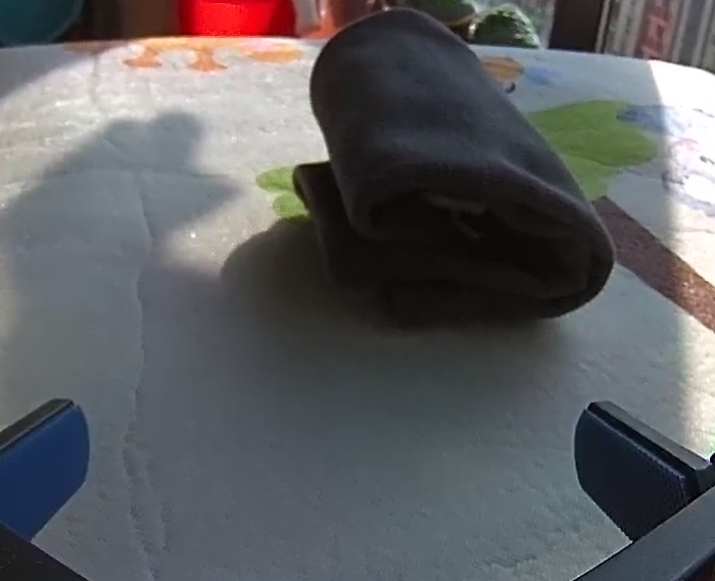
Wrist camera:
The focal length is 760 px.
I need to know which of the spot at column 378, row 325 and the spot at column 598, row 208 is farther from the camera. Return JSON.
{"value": "spot at column 598, row 208"}
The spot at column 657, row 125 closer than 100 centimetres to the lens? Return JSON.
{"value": true}
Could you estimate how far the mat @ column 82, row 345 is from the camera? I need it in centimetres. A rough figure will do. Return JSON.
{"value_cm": 26}
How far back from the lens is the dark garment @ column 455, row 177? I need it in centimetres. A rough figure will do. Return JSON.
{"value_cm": 27}
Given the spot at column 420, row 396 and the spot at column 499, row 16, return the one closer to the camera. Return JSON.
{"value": "spot at column 420, row 396"}
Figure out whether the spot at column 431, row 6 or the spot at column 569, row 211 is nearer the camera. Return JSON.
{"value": "spot at column 569, row 211"}
